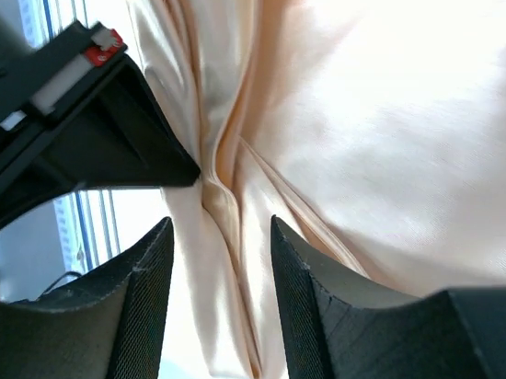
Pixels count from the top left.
range to the cloth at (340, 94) from gripper tips: 75 mm.
